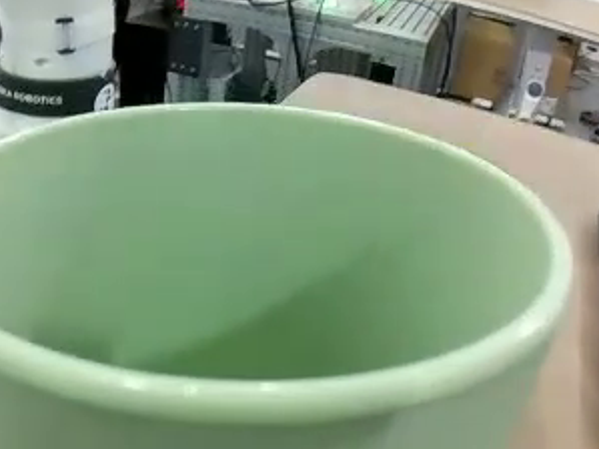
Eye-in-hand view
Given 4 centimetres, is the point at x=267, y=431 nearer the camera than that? no
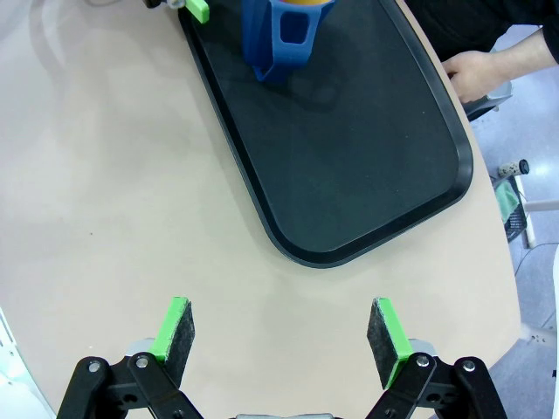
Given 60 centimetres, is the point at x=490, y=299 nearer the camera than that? yes
